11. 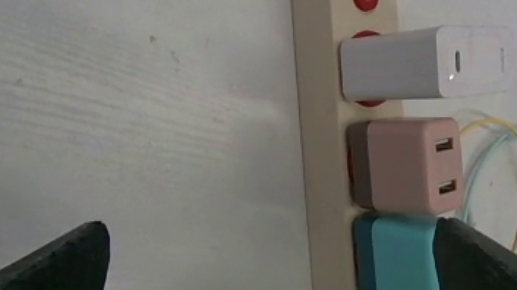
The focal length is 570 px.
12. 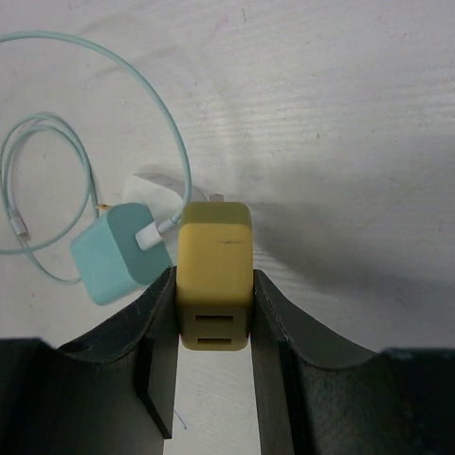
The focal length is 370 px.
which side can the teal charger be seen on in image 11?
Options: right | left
right
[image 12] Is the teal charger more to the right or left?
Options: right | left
left
